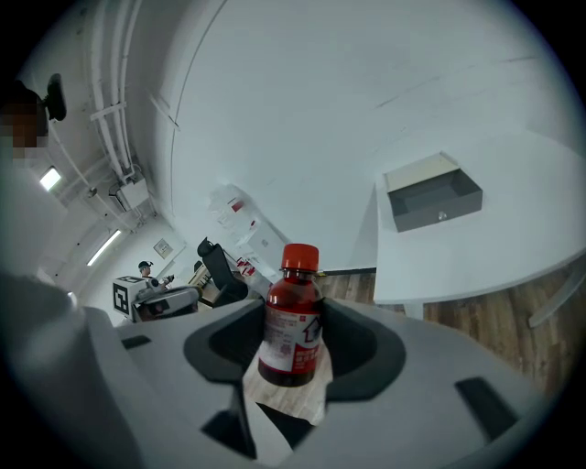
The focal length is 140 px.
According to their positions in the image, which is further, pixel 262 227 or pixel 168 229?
pixel 168 229

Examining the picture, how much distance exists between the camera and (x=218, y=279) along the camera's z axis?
1.405m

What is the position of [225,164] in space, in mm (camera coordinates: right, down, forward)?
(-515, -514, 917)

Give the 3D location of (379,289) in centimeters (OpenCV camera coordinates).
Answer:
(17.5, 11.8, 24.5)

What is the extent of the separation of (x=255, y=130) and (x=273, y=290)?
85.3 centimetres

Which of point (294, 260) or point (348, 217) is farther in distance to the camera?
point (348, 217)

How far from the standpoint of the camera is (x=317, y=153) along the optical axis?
0.619m

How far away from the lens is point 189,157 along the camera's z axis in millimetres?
1035

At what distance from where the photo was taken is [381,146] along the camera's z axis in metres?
0.464

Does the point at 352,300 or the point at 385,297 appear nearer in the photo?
the point at 385,297

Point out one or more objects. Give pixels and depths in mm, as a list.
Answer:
- small bottle [293,316]: 89 mm

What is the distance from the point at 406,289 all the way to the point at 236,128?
1046 mm

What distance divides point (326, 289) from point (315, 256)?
119.9cm

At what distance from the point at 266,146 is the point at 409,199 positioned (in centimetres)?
72.9

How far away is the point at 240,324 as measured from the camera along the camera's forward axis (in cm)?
7.4

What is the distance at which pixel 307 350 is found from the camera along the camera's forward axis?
87 mm

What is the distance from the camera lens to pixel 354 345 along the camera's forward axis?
6.5cm

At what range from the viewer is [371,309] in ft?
0.252
